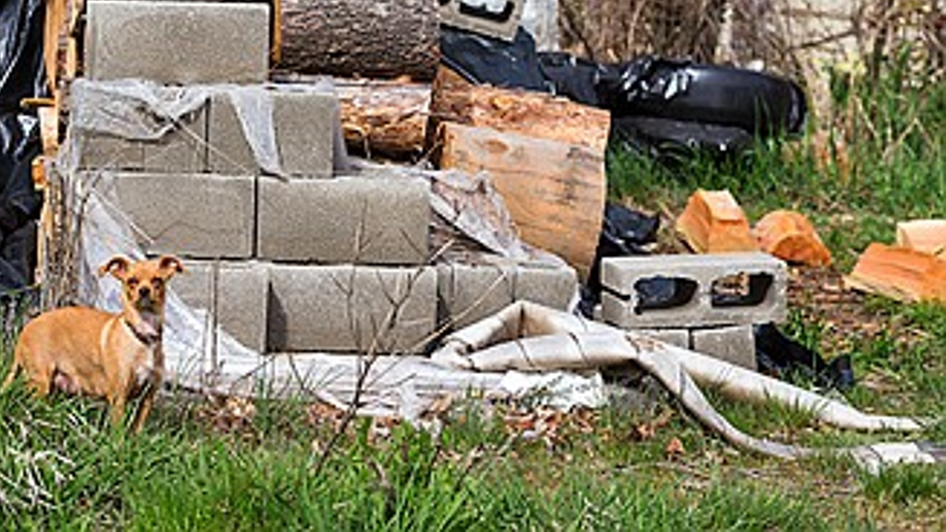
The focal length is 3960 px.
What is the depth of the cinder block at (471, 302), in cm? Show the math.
Endpoints: (438, 297), (514, 297)
Real span ≈ 24.5 cm
Span in the image = 514 - 438 = 76 px
Distance from the camera = focal length × real span / span in the image = 3960 × 24.5 / 76 = 1276.6 cm
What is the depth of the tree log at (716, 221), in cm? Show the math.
Endpoints: (675, 226), (751, 226)
Real span ≈ 32.1 cm
Span in the image = 751 - 675 = 76 px
Distance from the camera = focal length × real span / span in the image = 3960 × 32.1 / 76 = 1672.6 cm
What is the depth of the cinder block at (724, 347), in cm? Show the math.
Endpoints: (691, 347), (755, 347)
Real span ≈ 21.2 cm
Span in the image = 755 - 691 = 64 px
Distance from the camera = focal length × real span / span in the image = 3960 × 21.2 / 64 = 1311.8 cm
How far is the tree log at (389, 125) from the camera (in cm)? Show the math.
Endpoints: (340, 115), (430, 115)
Real span ≈ 31.3 cm
Span in the image = 430 - 340 = 90 px
Distance from the camera = focal length × real span / span in the image = 3960 × 31.3 / 90 = 1377.2 cm
